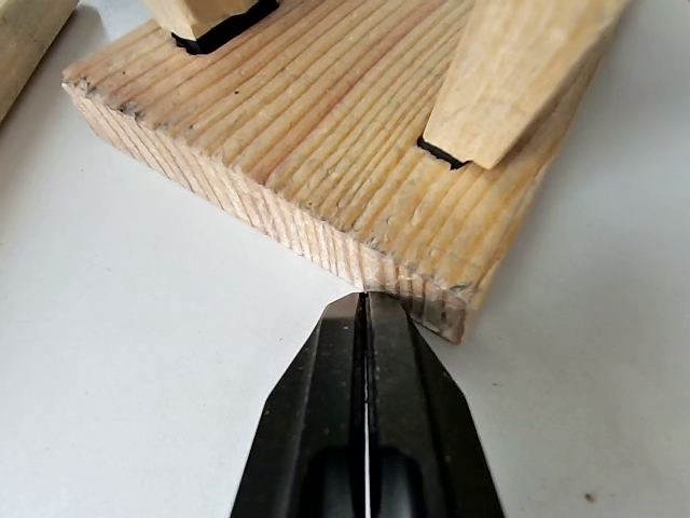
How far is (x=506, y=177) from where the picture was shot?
94 mm

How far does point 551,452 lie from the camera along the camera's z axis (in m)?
0.09

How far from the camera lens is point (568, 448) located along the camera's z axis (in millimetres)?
87

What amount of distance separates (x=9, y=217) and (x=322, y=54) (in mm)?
128

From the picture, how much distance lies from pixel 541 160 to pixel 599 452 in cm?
8.2

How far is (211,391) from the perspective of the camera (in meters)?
0.10

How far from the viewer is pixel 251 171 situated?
0.311 ft

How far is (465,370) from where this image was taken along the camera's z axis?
93 millimetres

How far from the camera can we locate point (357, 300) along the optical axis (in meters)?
0.08

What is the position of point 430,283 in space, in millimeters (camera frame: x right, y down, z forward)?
(19, 1, 82)

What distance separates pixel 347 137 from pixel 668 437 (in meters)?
0.12

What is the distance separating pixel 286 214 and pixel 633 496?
4.67 inches

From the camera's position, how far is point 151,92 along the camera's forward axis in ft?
0.35

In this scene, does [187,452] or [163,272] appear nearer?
[187,452]

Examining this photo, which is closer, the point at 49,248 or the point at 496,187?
the point at 496,187

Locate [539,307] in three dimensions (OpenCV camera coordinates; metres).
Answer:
(0.055, 0.008, 0.100)

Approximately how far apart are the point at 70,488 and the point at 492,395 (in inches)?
4.56

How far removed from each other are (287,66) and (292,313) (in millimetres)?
87

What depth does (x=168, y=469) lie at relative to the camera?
8.7cm

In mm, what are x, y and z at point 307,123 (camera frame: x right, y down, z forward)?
(-16, -50, 104)
